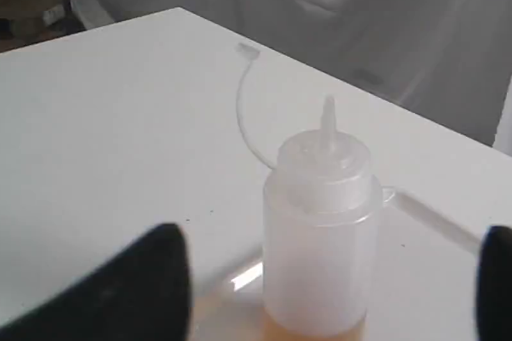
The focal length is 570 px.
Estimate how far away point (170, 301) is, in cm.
8.4
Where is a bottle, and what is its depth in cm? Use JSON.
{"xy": [323, 189], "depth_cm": 30.3}
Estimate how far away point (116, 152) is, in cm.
58.4
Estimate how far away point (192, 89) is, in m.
0.712
